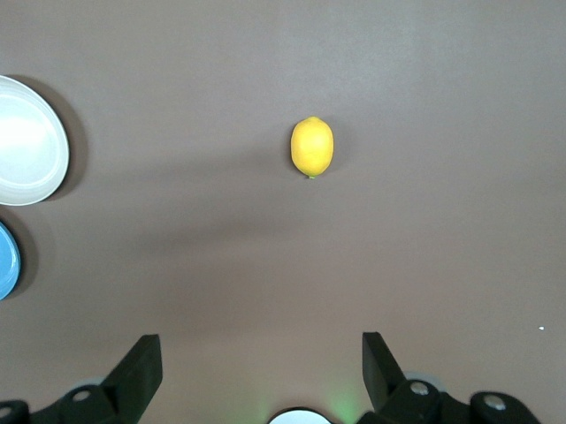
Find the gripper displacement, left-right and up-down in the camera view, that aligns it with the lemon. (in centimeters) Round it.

right: 5 centimetres, then up: 13 centimetres

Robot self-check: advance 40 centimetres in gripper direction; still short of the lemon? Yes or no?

no

